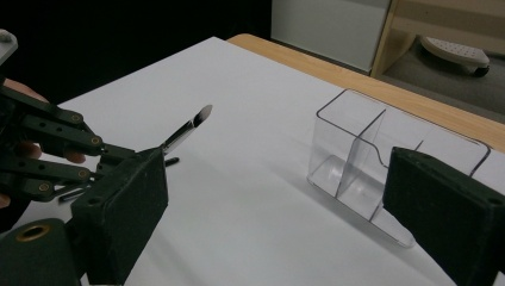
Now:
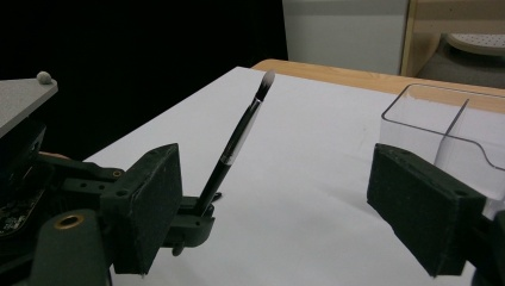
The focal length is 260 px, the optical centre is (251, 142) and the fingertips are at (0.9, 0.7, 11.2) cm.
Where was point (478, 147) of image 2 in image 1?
[375, 149]
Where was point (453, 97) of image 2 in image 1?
[374, 105]
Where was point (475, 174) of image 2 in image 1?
[372, 169]
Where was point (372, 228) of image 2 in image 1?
[300, 202]
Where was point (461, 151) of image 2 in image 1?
[366, 151]
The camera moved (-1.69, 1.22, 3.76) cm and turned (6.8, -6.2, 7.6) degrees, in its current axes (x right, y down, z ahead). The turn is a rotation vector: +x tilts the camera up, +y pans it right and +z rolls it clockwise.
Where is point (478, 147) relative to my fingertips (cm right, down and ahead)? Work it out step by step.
In image 1: (375, 149)
Lens distortion: small
Without the rotation = (375, 149) rotated by (-6.8, 6.2, -7.6) degrees = (414, 162)
Shift in x = 414 - 478 = -64 px
Pixels from centre = 414 - 251 = 163 px
Depth = (focal length · move right - pixels from centre · move ahead) / shift = (260 · (-1.69) - 163 · 3.76) / (-64) = (-439.4 - 612.88) / (-64) = -1052.28 / (-64) = 16.4 cm
Right of the camera = (x - centre x) · depth / focal length = (478 - 251) · 16.4 / 260 = 14.3 cm
Down from the camera = (y - centre y) · depth / focal length = (147 - 142) · 16.4 / 260 = 0.3 cm
Offset = (right, down, depth) - fingertips = (14.3, 0.3, 16.4) - (0.9, 0.7, 11.2) = (13.4, -0.4, 5.2) cm
Between the fingers? no
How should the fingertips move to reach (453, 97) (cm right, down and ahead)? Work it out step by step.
In image 1: (374, 105)
Lens distortion: small
Without the rotation = (374, 105) rotated by (-6.8, 6.2, -7.6) degrees = (404, 116)
Shift in x = 404 - 453 = -49 px
Pixels from centre = 404 - 251 = 153 px
Depth = (focal length · move right - pixels from centre · move ahead) / shift = (260 · (-1.69) - 153 · 3.76) / (-49) = (-439.4 - 575.28) / (-49) = -1014.68 / (-49) = 20.7 cm
Right of the camera ≈ 16.2 cm
Down from the camera ≈ -3.7 cm
Offset = (right, down, depth) - fingertips = (16.2, -3.7, 20.7) - (0.9, 0.7, 11.2) = (15.3, -4.4, 9.5) cm
Between the fingers? no
